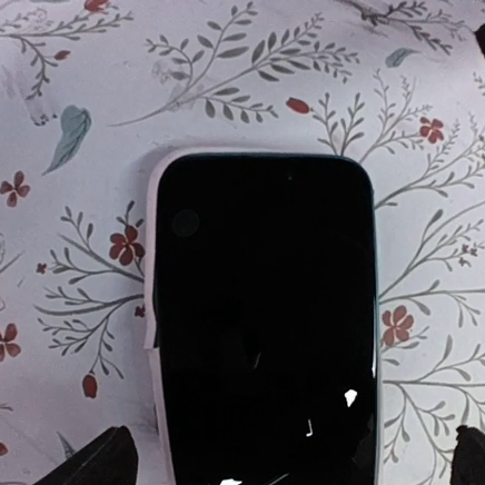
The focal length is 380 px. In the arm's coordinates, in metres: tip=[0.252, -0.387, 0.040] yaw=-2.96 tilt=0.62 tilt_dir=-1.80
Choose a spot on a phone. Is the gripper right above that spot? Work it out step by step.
Phone: at (264, 261)
Going straight down, the gripper lands at: (276, 431)
Gap right in the image: about -0.004 m
Gap up in the image: about 0.055 m
Image right, in the arm's axes = (cos(yaw), sin(yaw)) = (cos(-2.96), sin(-2.96)) = (-0.984, -0.181)
Image up, in the arm's axes = (-sin(yaw), cos(yaw)) = (0.181, -0.984)
Move = gap right * image right + gap up * image up = -0.004 * (-0.984, -0.181) + 0.055 * (0.181, -0.984) = (0.014, -0.053) m
Goal = tip + move = (0.252, -0.387) + (0.014, -0.053) = (0.266, -0.440) m
Distance to move = sqrt(0.014^2 + (-0.053)^2) = 0.055 m
Lined up (within 0.02 m)? 0.055 >= 0.02, so no
